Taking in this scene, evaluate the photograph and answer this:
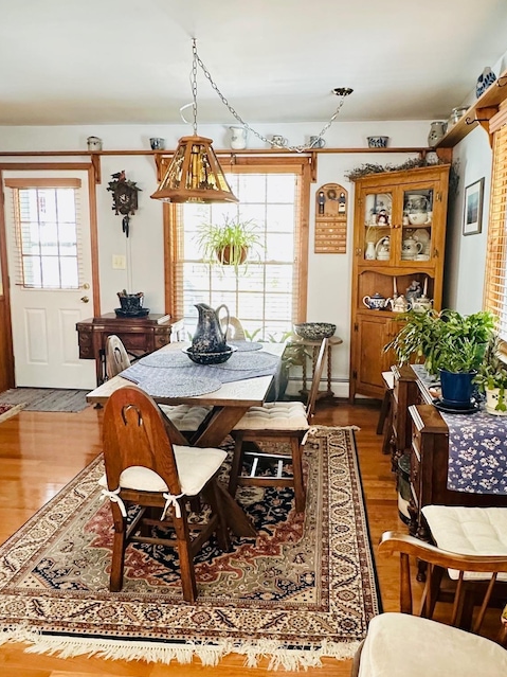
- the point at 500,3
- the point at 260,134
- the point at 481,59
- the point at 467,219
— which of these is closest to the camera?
the point at 500,3

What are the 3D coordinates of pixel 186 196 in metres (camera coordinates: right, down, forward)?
(-0.33, -0.71, 2.76)

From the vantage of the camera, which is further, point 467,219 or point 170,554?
point 467,219

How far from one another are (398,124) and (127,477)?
387 cm

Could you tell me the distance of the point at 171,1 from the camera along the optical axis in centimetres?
250

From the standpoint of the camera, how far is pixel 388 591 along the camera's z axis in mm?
2210

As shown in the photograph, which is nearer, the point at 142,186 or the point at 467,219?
the point at 467,219

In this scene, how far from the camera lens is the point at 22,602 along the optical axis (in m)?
2.20

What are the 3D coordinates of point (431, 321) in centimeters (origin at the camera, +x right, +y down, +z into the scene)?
(83, -8, 252)

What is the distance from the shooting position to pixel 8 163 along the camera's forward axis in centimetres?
523

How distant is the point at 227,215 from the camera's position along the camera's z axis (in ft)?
16.5

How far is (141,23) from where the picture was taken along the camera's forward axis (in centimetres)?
275

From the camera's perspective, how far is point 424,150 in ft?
15.0

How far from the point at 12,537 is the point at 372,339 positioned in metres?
3.07

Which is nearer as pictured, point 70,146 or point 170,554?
point 170,554

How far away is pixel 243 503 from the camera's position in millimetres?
3035

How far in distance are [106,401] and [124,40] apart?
2003 millimetres

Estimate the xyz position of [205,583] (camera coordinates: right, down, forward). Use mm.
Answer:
(-198, 1026, 2298)

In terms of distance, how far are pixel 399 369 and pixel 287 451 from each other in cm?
102

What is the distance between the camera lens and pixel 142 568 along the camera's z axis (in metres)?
2.43

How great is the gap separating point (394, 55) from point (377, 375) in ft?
8.03

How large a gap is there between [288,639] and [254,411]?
4.36 feet

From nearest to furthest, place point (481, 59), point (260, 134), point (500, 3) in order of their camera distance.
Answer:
point (500, 3), point (481, 59), point (260, 134)
